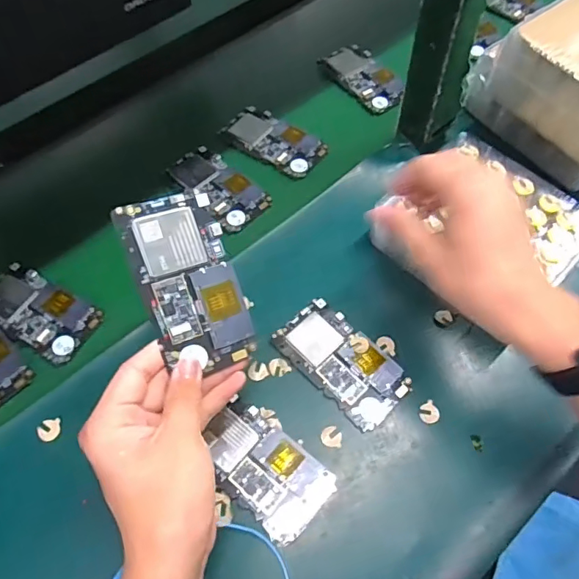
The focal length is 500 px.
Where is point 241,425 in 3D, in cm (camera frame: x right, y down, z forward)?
(-4.2, 11.8, 42.7)

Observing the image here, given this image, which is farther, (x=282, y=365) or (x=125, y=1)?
(x=125, y=1)

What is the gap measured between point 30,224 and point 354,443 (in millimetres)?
538

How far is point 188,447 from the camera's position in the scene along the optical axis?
302 millimetres

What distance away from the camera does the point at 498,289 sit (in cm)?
31.9

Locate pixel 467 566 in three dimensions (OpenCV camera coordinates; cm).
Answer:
(14.0, 21.7, 36.9)

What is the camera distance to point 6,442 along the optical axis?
0.443 m

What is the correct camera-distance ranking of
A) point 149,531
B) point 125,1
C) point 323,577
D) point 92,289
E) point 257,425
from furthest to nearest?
point 125,1
point 92,289
point 257,425
point 323,577
point 149,531

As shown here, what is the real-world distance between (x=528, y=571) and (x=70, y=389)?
52.0cm

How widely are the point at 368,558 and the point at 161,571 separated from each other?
17.8 centimetres

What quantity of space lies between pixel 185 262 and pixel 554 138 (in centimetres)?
37.8

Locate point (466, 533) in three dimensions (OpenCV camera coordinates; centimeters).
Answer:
(14.2, 19.6, 38.0)

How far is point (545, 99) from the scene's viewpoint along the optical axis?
46.7 cm

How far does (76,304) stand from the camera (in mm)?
508

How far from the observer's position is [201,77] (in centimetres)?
77.2

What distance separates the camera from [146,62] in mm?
723

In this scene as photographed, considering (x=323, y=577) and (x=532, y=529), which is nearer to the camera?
(x=323, y=577)

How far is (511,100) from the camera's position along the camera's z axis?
0.498 meters

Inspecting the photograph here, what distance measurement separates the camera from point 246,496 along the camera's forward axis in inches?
15.66

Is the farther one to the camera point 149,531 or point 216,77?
point 216,77

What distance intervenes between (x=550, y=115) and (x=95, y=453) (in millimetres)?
481

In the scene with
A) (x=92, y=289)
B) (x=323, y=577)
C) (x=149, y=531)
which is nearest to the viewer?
(x=149, y=531)
